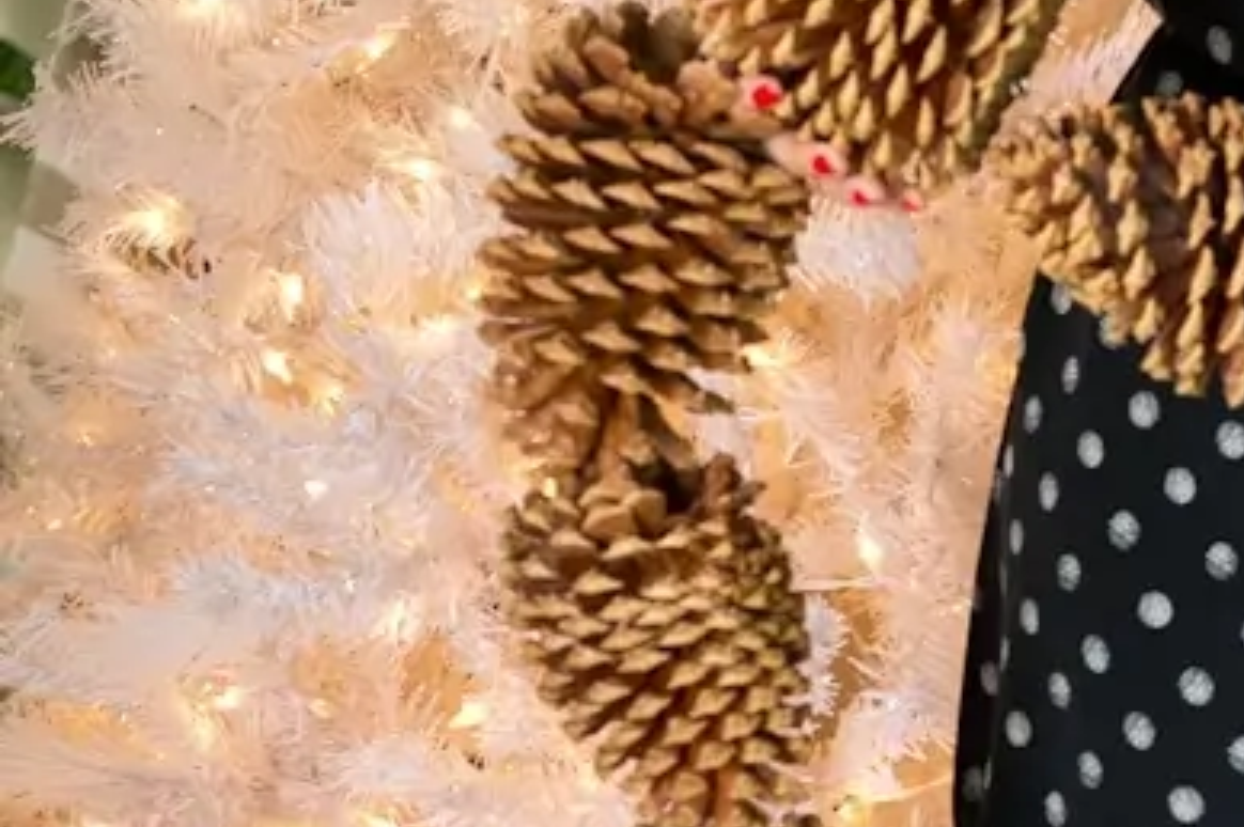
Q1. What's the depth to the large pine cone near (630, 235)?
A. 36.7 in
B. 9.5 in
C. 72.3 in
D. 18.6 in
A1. C

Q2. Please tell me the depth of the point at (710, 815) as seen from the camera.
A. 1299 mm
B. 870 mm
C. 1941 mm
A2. C

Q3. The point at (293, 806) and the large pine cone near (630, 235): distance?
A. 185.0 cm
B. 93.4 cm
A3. B

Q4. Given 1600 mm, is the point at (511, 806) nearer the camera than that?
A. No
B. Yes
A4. A

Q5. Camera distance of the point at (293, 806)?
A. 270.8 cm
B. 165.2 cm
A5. A

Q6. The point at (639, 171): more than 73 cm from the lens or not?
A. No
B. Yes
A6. B

